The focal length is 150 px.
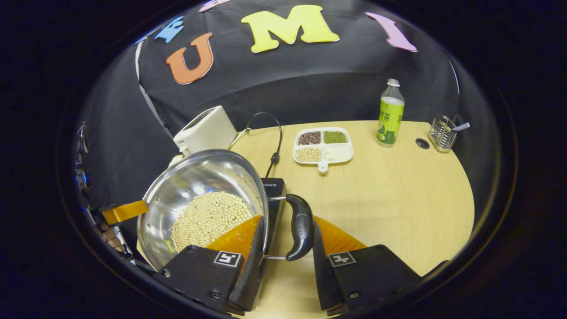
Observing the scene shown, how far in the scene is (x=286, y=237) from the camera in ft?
0.766

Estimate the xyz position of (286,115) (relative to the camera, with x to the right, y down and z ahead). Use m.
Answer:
(0.010, -0.244, 0.613)

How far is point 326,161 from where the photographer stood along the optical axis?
340 millimetres

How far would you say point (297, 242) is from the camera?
0.335 ft

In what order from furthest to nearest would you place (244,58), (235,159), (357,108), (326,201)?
(357,108) → (244,58) → (326,201) → (235,159)

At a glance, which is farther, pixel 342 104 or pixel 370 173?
pixel 342 104

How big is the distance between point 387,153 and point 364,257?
0.363 m

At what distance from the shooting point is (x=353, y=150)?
0.361 meters

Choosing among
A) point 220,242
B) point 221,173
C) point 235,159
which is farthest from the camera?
point 221,173

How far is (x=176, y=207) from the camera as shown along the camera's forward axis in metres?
0.210

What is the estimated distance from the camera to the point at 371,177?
0.283 metres

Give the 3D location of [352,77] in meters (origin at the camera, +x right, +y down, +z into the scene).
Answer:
(0.274, -0.388, 0.423)

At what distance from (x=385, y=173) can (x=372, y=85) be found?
1.445ft

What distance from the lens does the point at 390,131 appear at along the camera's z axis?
0.941ft

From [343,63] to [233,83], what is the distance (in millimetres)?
469

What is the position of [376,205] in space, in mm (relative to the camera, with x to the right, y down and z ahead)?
(186, 97, 232)

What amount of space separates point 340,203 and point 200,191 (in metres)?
0.280

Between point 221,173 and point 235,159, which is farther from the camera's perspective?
point 221,173

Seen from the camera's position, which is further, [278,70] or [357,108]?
[357,108]

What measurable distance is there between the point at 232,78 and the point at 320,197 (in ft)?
2.024

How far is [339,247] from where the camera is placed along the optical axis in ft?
0.255

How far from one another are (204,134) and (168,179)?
212 mm

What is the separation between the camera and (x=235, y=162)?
0.661 feet
